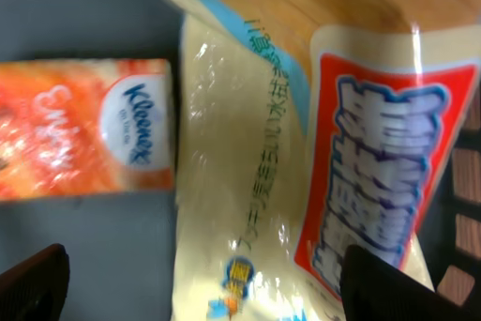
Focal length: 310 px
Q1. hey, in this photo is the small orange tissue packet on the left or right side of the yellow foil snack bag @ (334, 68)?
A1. left

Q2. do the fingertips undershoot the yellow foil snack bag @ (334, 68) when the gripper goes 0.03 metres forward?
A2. No

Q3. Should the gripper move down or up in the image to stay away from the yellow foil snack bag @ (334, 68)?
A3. down

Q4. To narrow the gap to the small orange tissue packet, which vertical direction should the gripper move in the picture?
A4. up

